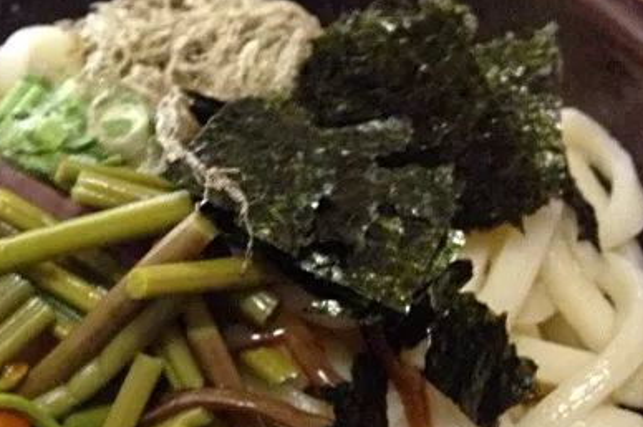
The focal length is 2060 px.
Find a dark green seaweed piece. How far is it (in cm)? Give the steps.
Position in the image: (328, 199)
Opposite edges: (199, 133), (451, 259)
Size in pixels = sqrt((451 - 199)**2 + (259 - 133)**2) = 282 px
Actual size ~ 4.6 cm
Distance from the camera = focal length * actual size / size in pixels = 2060 * 4.6 / 282 = 33.6 cm
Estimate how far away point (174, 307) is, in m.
0.343
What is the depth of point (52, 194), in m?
0.359
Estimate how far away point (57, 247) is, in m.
0.346
